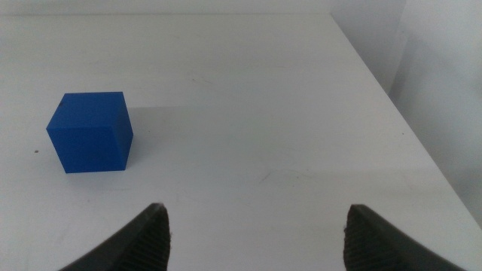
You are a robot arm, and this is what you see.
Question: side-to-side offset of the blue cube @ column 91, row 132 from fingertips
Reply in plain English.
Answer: 0.127 m left to line up with the blue cube @ column 91, row 132.

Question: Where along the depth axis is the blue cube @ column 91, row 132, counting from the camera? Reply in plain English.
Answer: 0.274 m, roughly.

